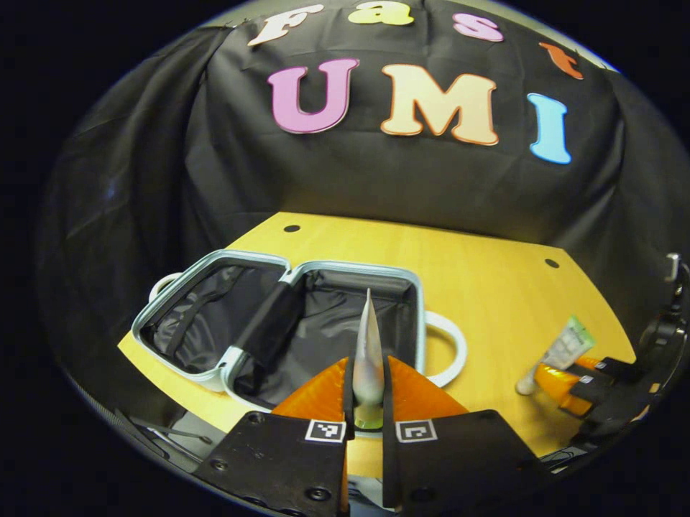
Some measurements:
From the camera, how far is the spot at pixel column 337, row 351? Depth: 31.1 centimetres.
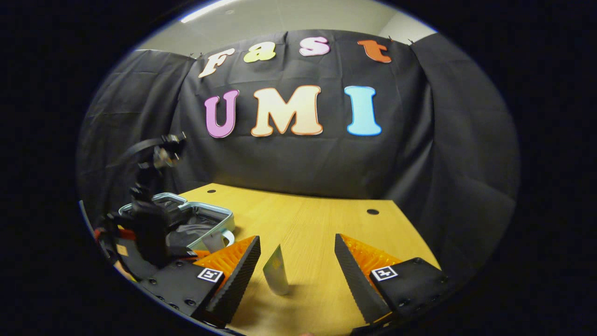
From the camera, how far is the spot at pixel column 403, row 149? Depth: 32.1 centimetres.
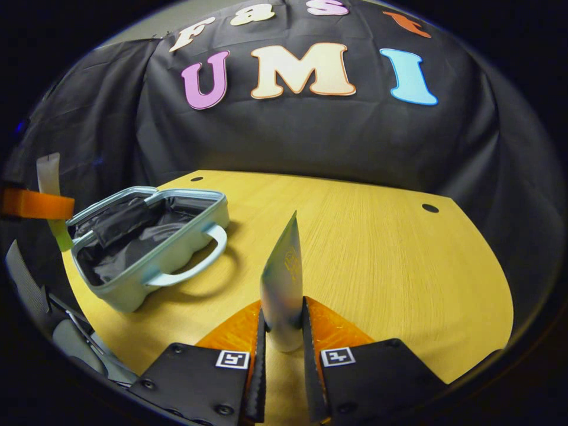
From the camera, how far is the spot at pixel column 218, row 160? Depth: 41.6 centimetres.
